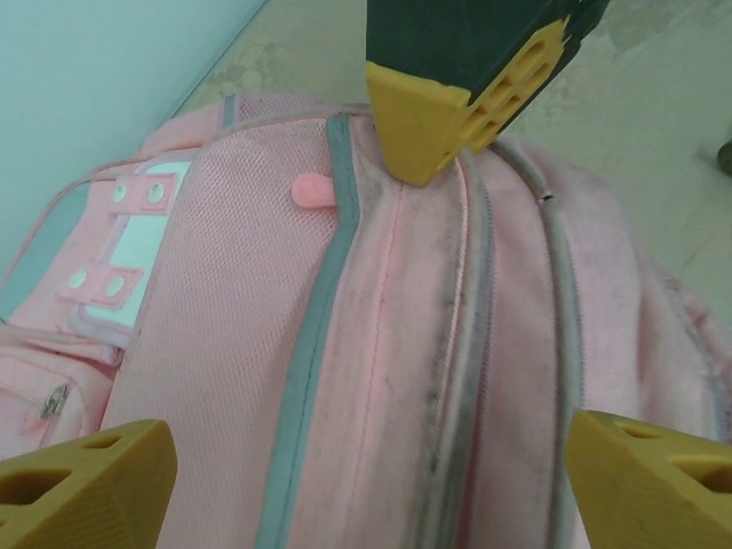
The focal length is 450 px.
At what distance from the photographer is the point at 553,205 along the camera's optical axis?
0.539 feet

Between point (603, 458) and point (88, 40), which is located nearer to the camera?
point (603, 458)

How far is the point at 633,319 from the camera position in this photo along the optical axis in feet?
0.513

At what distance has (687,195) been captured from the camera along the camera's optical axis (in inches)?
10.43

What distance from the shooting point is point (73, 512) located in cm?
6.4

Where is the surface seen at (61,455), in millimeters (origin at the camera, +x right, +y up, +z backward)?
(-51, -31, -75)

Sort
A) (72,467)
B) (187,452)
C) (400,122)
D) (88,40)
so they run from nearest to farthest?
(72,467) → (400,122) → (187,452) → (88,40)

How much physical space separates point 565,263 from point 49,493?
0.150 meters

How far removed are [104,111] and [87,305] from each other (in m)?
0.324

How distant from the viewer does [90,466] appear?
7.1 centimetres

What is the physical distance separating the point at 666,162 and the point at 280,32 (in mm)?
391

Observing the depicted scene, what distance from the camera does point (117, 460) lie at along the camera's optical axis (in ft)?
0.245

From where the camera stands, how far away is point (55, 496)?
6.4 centimetres

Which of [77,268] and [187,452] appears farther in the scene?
[77,268]

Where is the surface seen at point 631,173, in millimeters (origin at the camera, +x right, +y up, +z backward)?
(173, 63, -282)

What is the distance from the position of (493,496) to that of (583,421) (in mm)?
60

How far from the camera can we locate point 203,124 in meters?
0.313

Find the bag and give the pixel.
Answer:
(378, 343)
